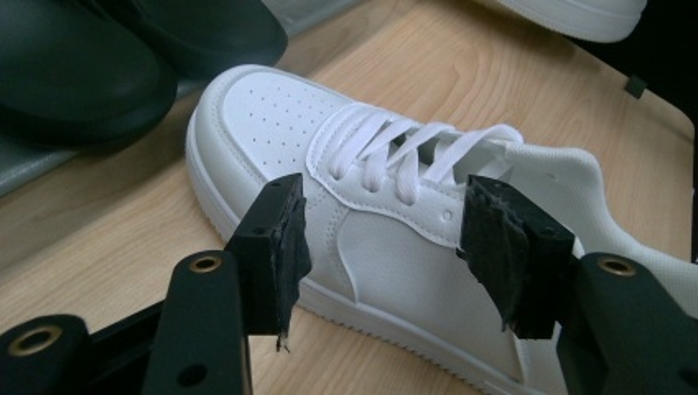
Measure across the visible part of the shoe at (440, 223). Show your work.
Real span ≈ 10.9 cm
Opposite edges: (400, 344), (472, 132)
Span in pixels = √((472 - 400)² + (344 - 132)²) = 224 px
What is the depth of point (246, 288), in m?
0.074
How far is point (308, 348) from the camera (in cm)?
17.8
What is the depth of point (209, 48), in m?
0.216
